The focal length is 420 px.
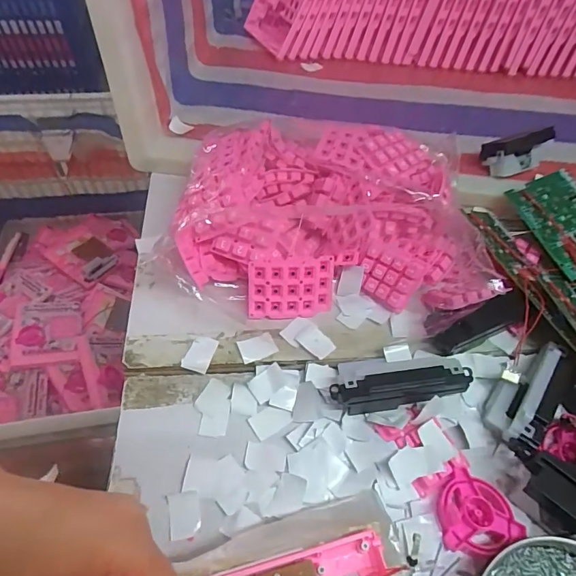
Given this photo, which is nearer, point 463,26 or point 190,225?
point 190,225

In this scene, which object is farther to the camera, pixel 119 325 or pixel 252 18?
pixel 119 325

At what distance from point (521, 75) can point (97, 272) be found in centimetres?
97.5

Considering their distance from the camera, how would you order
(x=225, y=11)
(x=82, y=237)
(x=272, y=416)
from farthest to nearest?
(x=82, y=237)
(x=225, y=11)
(x=272, y=416)

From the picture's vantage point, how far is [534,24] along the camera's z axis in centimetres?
57.7

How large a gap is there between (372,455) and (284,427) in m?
0.068

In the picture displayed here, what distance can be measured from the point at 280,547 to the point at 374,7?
2.171 ft

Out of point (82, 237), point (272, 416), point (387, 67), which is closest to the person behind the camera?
point (272, 416)

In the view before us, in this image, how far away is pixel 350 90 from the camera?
1.917 ft

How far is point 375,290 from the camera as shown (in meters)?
0.380

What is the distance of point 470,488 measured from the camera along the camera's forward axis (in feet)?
0.974

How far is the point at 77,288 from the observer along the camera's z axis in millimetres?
1046

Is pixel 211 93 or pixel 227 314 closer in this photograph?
pixel 227 314

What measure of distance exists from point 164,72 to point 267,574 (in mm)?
486

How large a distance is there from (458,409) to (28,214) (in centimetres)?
133.2

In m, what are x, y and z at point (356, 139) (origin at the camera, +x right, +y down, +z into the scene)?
(0.065, -0.142, 0.400)

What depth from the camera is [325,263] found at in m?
0.365

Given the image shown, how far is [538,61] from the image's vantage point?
2.027ft

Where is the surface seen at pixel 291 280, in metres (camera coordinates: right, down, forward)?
(0.003, -0.006, 0.351)

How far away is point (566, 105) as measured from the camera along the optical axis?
579 mm

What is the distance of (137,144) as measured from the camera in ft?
1.436

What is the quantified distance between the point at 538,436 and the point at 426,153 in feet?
0.873

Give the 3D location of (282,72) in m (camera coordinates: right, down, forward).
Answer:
(-0.008, -0.314, 0.610)
